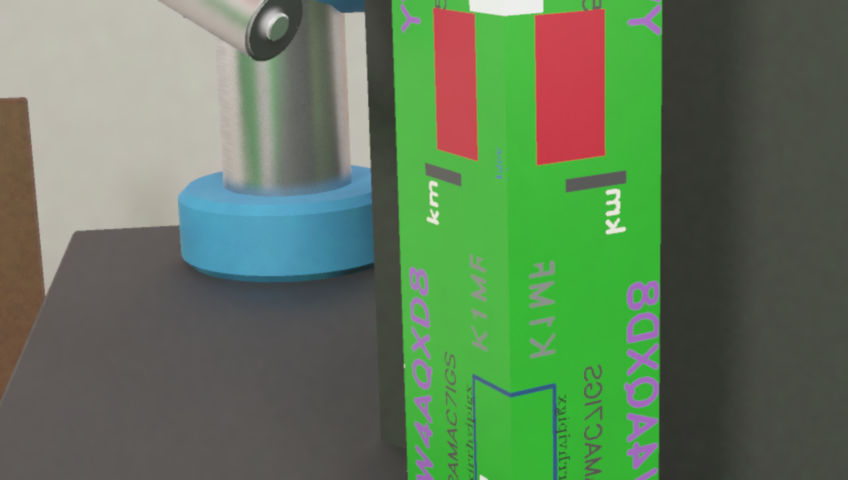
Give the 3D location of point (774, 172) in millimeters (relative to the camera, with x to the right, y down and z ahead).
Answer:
(85, -16, 383)

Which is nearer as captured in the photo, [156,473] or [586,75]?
[586,75]

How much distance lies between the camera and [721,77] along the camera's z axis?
0.388m

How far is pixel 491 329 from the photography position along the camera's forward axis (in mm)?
329

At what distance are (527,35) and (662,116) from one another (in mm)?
102

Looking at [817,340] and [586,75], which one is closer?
[586,75]

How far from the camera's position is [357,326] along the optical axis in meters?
0.630

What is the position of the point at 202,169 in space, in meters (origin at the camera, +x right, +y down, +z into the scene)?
(-0.520, -0.165, 3.700)

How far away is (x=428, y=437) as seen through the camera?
1.185 ft

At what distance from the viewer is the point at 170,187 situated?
3752mm

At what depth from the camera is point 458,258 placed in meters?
0.337

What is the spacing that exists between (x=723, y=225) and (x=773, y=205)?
0.053 ft

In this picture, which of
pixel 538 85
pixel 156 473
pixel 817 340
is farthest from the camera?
pixel 156 473

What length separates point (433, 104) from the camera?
337 millimetres

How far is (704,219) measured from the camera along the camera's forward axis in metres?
0.400

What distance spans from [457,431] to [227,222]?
0.360 meters

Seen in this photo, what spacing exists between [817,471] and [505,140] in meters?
0.136

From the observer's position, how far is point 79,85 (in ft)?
12.464

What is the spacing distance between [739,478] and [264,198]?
0.342 m

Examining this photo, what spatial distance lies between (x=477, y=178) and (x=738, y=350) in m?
0.110

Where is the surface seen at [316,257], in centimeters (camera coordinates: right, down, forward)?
(-4.7, 0.8, 69.3)

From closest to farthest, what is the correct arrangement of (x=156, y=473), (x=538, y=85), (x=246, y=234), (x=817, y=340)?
(x=538, y=85)
(x=817, y=340)
(x=156, y=473)
(x=246, y=234)

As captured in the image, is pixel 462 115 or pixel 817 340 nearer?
pixel 462 115
